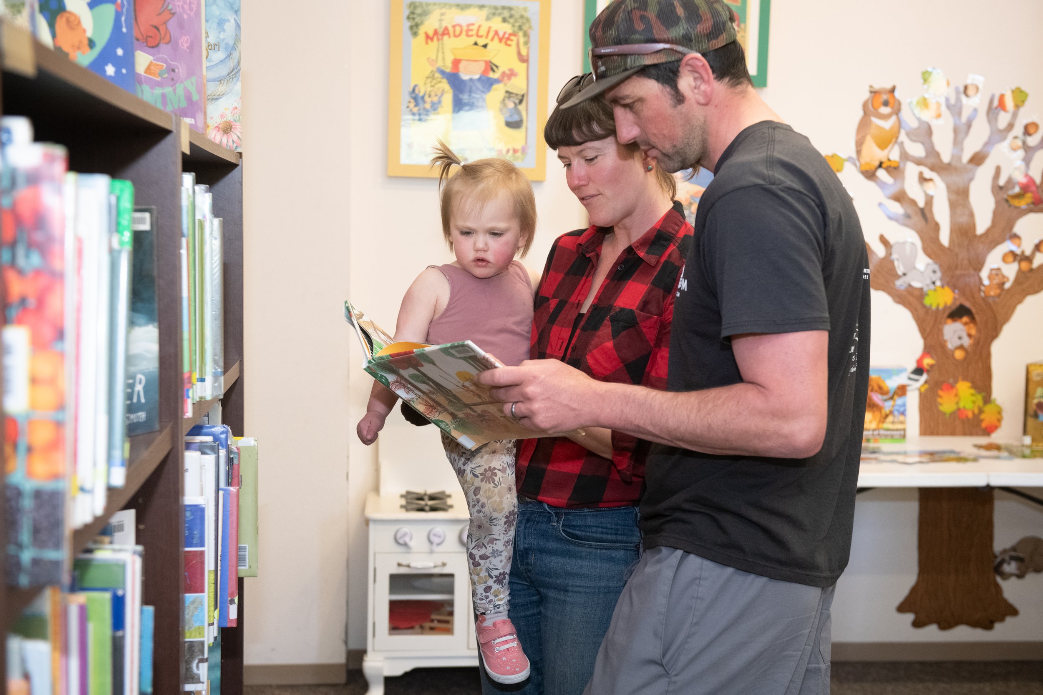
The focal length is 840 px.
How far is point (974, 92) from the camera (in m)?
3.289
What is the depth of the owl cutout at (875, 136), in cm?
327.3
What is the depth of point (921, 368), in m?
3.332
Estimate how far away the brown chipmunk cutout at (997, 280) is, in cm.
333.2
